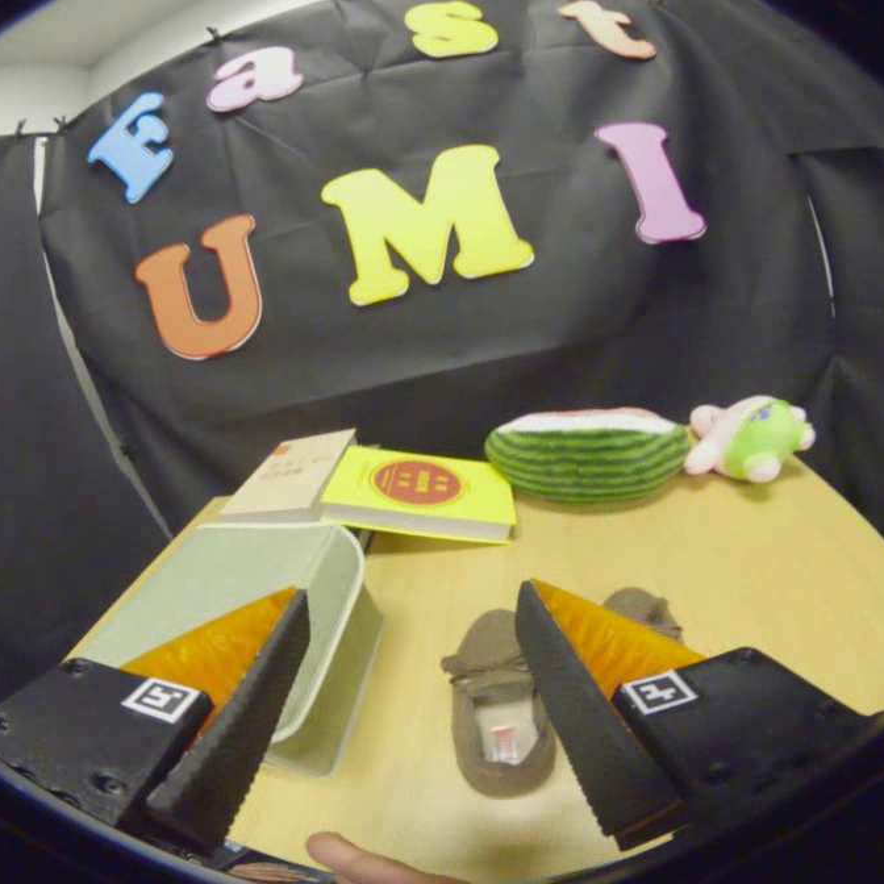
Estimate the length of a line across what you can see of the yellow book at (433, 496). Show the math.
Physical size ≈ 26.6 cm
Edges: (328, 483), (514, 506)
Size in the image = √((514 - 328)² + (506 - 483)²) = 187 px
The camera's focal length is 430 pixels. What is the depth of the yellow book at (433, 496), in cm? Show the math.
Distance = focal length · physical size / size in the image = 430 · 26.6 / 187 = 61.2 cm
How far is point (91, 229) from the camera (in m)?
0.792
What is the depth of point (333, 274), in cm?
77.5
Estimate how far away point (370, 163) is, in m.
0.693
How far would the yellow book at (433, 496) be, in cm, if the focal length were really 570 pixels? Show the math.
Distance = focal length · physical size / size in the image = 570 · 26.6 / 187 = 81.1 cm
